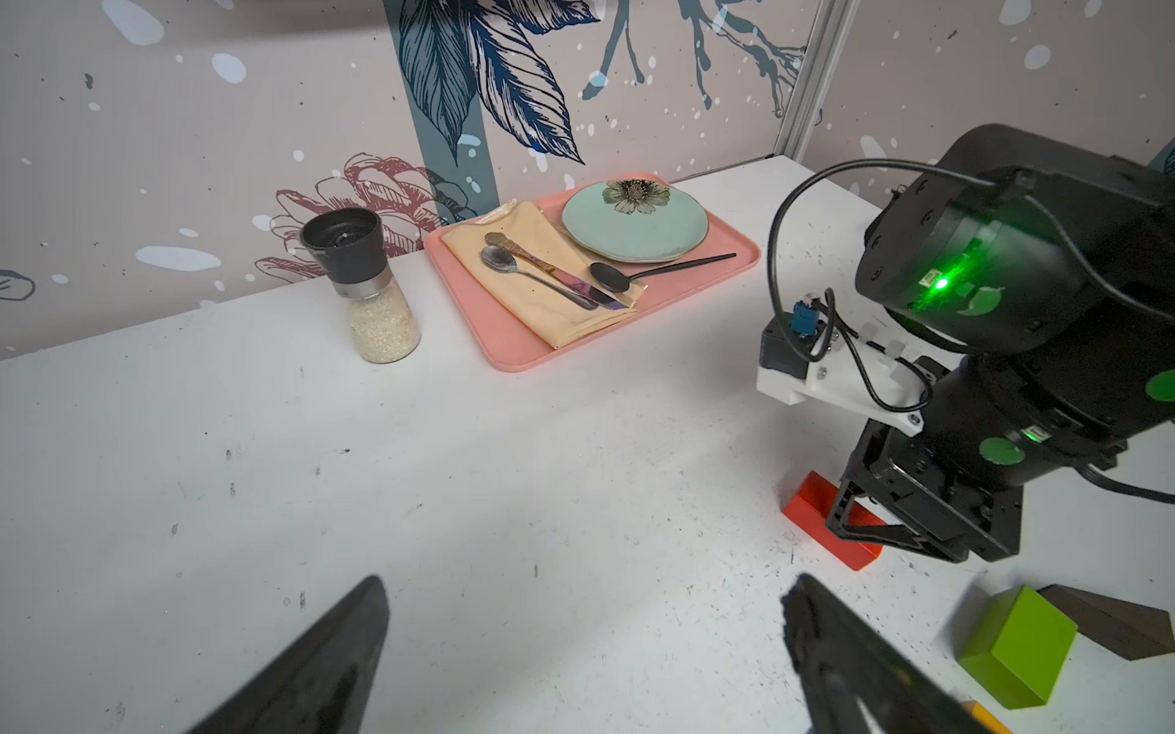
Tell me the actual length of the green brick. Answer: The physical length of the green brick comes to roughly 6.7 centimeters.
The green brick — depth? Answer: The green brick has a depth from the camera of 24.5 centimeters.
